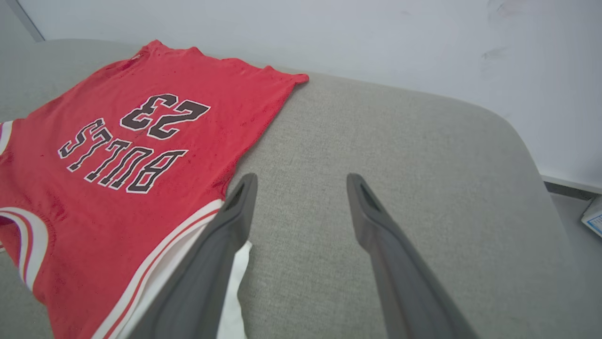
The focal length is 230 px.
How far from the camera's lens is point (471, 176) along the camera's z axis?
281 millimetres

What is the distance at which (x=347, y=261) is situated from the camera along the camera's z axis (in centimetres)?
21.2

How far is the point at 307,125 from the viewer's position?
0.316 metres

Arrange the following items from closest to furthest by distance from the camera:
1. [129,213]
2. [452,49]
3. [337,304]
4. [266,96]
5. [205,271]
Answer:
1. [205,271]
2. [337,304]
3. [129,213]
4. [266,96]
5. [452,49]

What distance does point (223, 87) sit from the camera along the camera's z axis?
368 millimetres

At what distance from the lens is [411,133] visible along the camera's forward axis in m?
0.323

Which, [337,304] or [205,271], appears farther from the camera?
[337,304]

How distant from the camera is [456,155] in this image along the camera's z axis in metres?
0.302

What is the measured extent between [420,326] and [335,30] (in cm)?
60.7

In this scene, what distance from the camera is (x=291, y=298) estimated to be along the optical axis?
0.193 meters

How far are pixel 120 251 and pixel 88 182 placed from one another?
0.327ft

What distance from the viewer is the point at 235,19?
581 millimetres

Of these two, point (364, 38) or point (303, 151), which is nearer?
point (303, 151)

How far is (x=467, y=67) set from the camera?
515 millimetres

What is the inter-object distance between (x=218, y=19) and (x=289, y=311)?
67.6 centimetres

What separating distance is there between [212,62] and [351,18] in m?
0.324

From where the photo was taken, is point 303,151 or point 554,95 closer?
point 303,151

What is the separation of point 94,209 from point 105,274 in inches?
2.85

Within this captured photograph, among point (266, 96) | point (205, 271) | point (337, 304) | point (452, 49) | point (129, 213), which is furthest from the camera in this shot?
point (452, 49)

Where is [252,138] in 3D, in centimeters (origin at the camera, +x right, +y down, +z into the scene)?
(-5.9, -3.6, 28.8)

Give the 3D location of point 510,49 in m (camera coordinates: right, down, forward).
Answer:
(0.449, -0.250, 0.464)

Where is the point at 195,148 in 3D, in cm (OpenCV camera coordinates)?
(-12.6, -2.3, 27.9)

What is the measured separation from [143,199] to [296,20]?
1.695 ft
